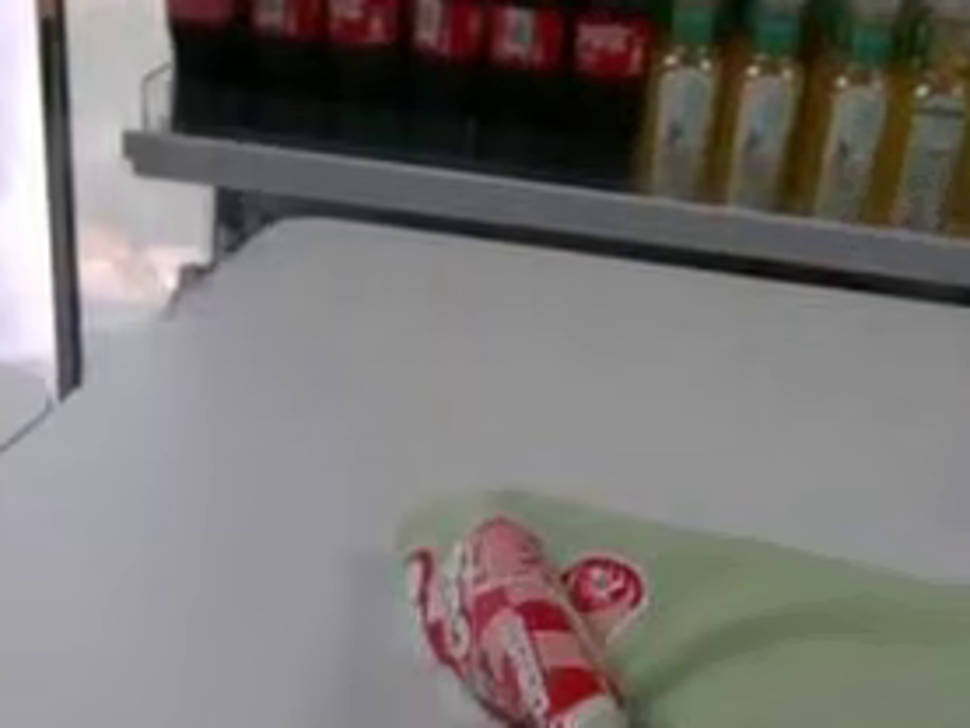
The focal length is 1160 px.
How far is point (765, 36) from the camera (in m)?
0.972
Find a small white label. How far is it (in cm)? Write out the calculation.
Location: (940, 110)
Endpoints: (914, 229), (944, 95)
Apparent size = sqrt((944 - 914)^2 + (229 - 95)^2) = 137 px
True size ≈ 11.2 cm
Distance from the camera = focal length * true size / apparent size = 1160 * 11.2 / 137 = 94.8 cm
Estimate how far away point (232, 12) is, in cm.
99.5
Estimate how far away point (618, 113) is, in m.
1.004
